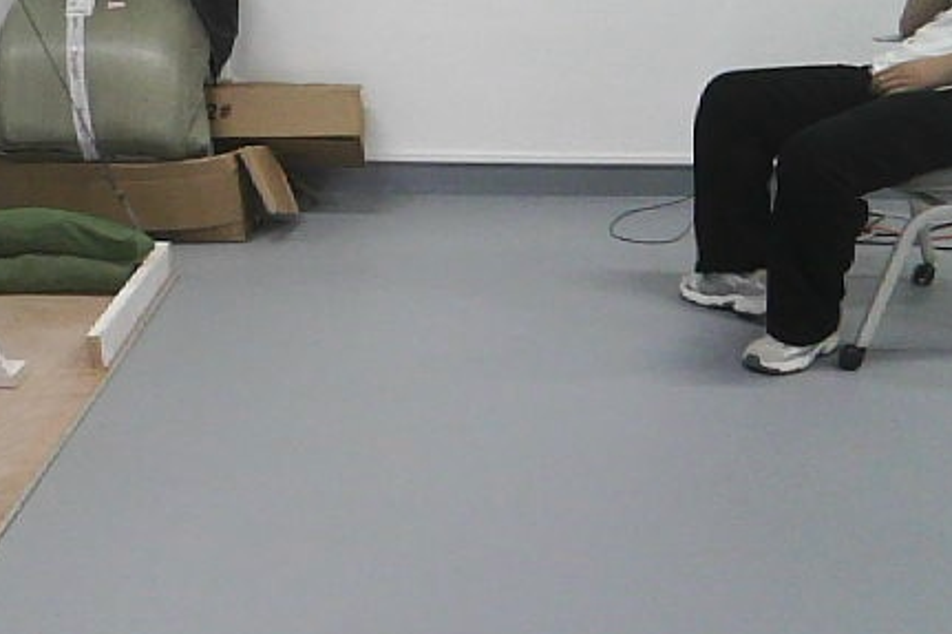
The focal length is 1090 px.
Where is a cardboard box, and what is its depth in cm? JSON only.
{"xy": [305, 124], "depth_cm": 329.2}
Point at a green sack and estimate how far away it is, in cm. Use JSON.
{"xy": [20, 230], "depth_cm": 273.9}
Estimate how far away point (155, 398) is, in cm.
229.1
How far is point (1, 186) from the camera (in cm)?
315.0
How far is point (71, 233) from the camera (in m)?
2.726
